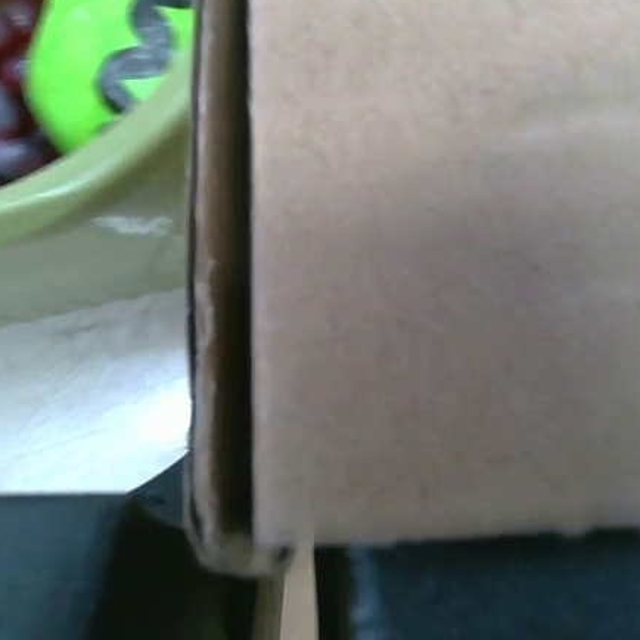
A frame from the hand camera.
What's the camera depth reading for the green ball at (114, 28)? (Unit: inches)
Approximately 6.0 inches.
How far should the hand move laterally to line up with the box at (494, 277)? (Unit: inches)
Approximately 0.8 inches to the right.
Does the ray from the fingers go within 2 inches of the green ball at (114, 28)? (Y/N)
N
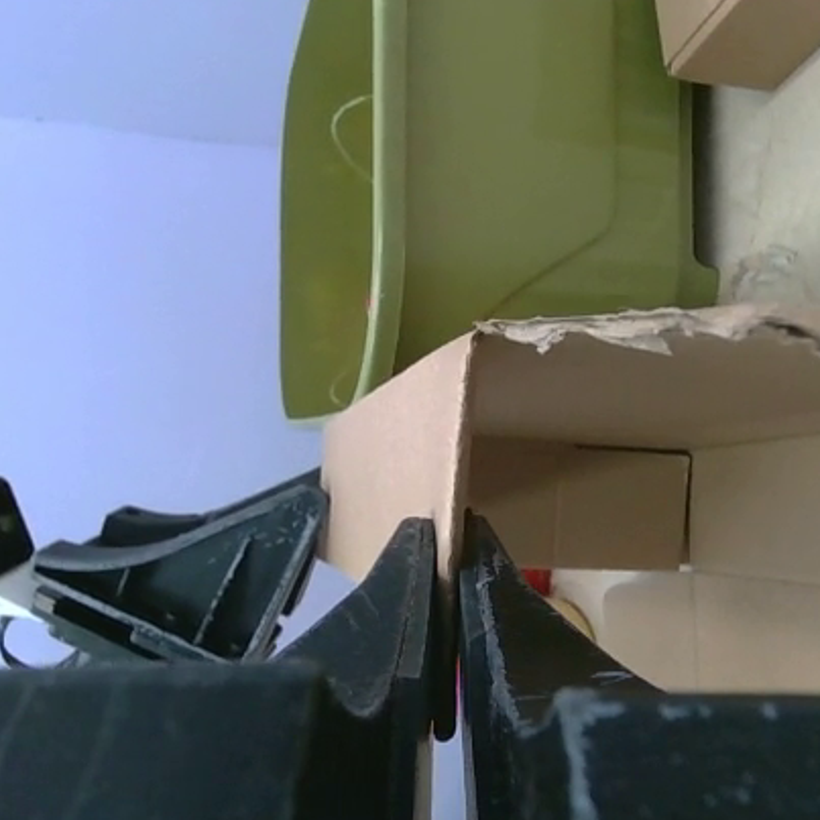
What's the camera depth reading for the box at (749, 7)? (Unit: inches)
Approximately 11.3 inches.
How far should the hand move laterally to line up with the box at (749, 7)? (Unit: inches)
Approximately 4.2 inches to the right.
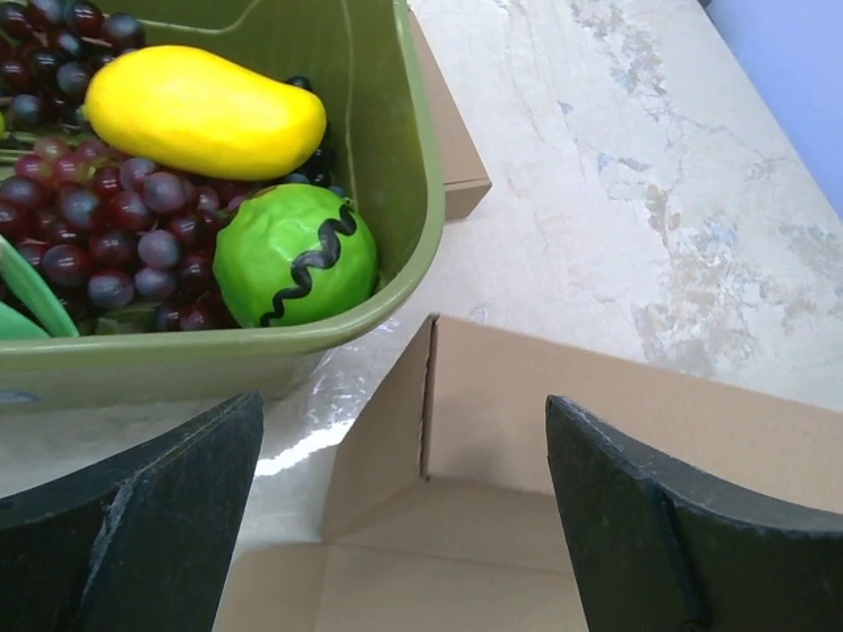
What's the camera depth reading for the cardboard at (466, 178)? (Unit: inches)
Approximately 15.2 inches.
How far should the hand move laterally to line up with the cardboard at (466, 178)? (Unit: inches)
Approximately 1.5 inches to the right.
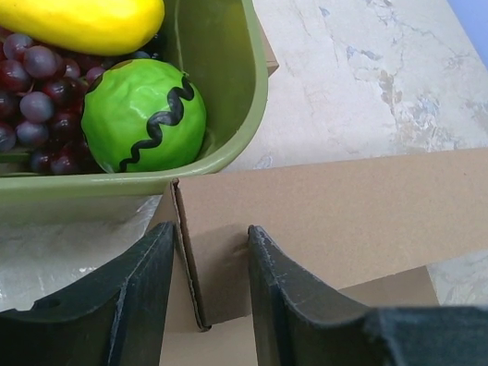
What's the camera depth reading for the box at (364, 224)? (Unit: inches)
Approximately 7.0 inches.
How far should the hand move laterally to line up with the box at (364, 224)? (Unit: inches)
Approximately 3.0 inches to the right.
